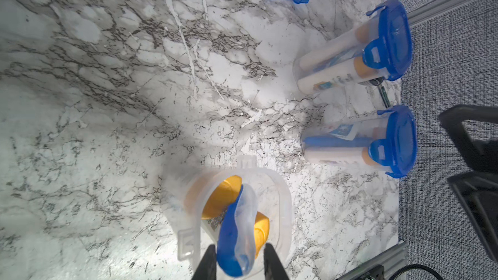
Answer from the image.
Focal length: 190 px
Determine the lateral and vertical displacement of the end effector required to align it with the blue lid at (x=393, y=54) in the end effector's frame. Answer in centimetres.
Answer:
right: 18.7 cm / up: 8.0 cm
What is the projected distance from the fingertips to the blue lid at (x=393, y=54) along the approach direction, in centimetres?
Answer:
18.3 cm
